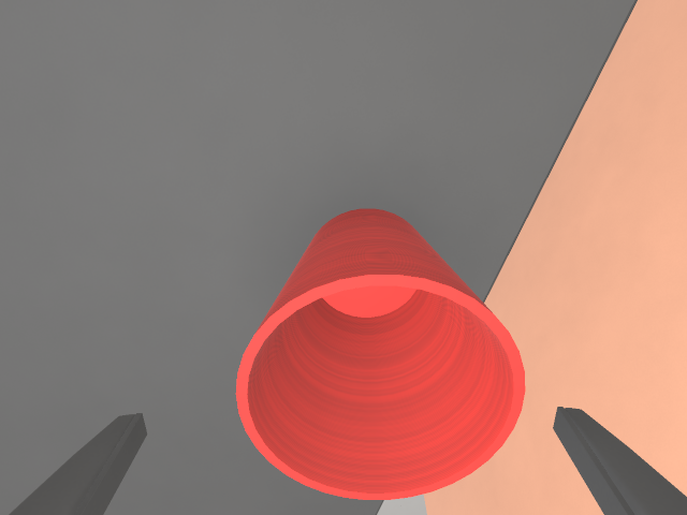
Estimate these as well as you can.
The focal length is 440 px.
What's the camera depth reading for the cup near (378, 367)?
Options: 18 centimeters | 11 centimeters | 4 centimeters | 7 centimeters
18 centimeters
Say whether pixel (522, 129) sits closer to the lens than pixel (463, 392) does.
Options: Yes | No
No
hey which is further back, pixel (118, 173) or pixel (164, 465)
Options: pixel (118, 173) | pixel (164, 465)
pixel (164, 465)
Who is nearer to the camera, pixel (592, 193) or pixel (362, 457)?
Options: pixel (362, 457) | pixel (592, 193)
pixel (362, 457)
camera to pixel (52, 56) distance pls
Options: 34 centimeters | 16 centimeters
16 centimeters
